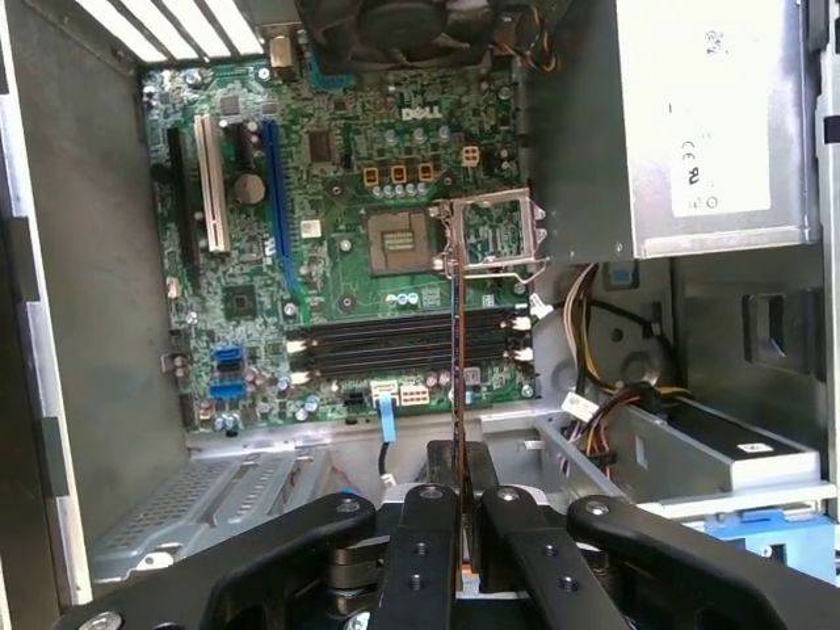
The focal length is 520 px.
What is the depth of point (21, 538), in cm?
19.3
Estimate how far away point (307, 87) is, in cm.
34.1
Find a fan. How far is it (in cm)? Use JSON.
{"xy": [357, 36], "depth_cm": 25.0}
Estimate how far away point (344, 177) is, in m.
0.346
